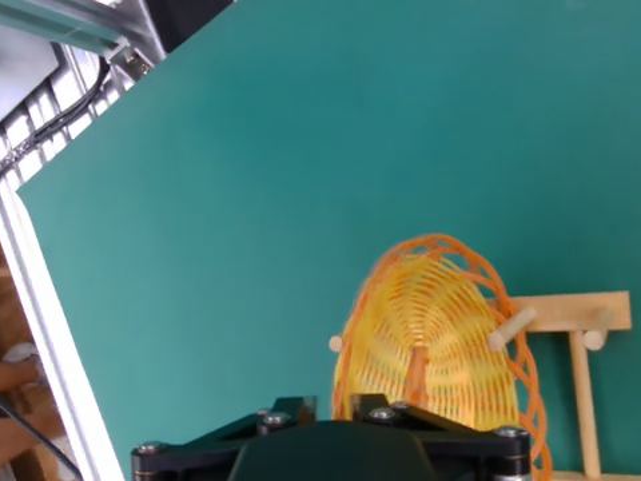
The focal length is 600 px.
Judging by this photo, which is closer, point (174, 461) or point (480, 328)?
point (174, 461)

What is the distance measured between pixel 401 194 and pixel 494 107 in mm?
85

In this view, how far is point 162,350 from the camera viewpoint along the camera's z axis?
535mm

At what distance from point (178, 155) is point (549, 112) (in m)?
0.302

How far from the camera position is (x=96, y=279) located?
22.49 inches

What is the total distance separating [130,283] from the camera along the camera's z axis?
0.552 m

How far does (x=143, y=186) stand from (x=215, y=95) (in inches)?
4.24

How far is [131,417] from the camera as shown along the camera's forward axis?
55.5 centimetres

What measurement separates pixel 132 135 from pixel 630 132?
399mm

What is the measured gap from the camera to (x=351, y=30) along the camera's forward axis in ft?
1.447

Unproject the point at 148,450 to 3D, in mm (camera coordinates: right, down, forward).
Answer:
(-40, 49, 142)

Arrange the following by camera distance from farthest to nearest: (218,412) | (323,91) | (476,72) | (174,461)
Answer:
(218,412) → (323,91) → (476,72) → (174,461)

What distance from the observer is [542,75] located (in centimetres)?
37.9

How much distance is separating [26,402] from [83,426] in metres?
1.511

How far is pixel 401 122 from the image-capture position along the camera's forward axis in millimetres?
424

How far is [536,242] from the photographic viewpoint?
1.253 ft

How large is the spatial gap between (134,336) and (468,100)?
0.354 metres

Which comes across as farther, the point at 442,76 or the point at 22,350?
the point at 22,350

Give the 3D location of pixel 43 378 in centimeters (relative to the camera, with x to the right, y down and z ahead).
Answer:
(-85.1, 42.5, 187.9)

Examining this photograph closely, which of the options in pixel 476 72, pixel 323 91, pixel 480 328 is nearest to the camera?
pixel 480 328

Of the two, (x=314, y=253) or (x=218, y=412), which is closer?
(x=314, y=253)

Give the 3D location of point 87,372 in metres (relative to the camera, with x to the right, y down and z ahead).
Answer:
(-0.222, 0.125, 0.581)

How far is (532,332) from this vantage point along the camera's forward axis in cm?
37.4
